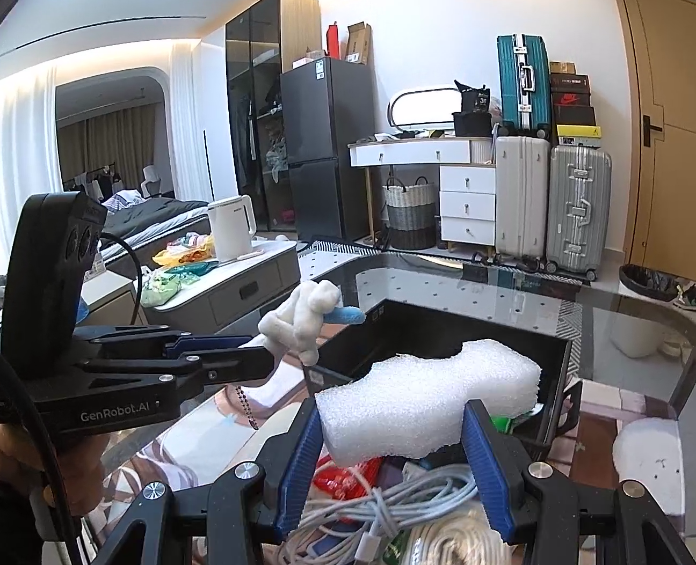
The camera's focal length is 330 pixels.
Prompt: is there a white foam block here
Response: Yes

